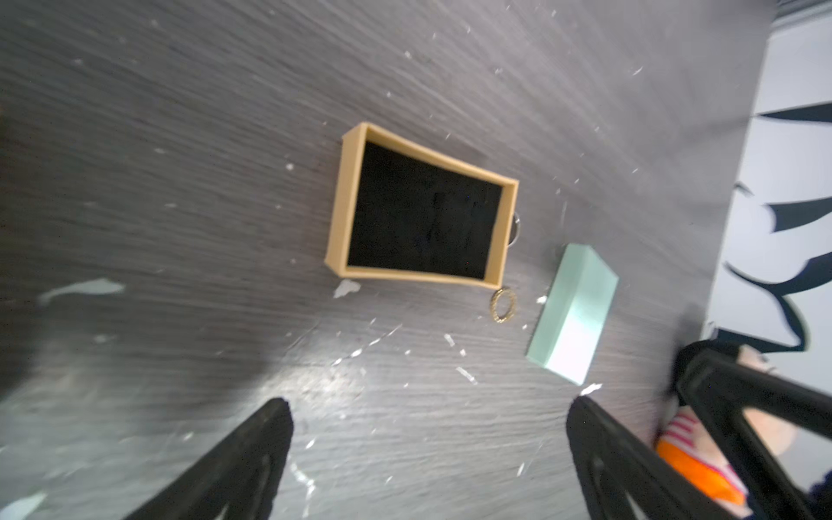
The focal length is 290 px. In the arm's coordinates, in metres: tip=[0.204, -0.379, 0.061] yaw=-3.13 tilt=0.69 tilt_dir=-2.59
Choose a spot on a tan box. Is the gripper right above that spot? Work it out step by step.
Tan box: at (365, 134)
Spot straight below the gripper: (366, 356)
Offset right in the image: about -0.004 m
Offset up in the image: about 0.087 m
Image right, in the arm's axes = (cos(yaw), sin(yaw)) = (cos(-3.13), sin(-3.13)) = (-1.000, -0.012)
Image up, in the arm's axes = (-sin(yaw), cos(yaw)) = (0.012, -1.000)
Move = offset right * image right + offset up * image up = -0.004 * (-1.000, -0.012) + 0.087 * (0.012, -1.000) = (0.005, -0.087) m
New position = tip + move = (0.204, -0.379) + (0.005, -0.087) = (0.209, -0.466) m
Length of the move = sqrt(0.005^2 + (-0.087)^2) = 0.087 m
Lined up (within 0.02 m)? 0.087 >= 0.02, so no
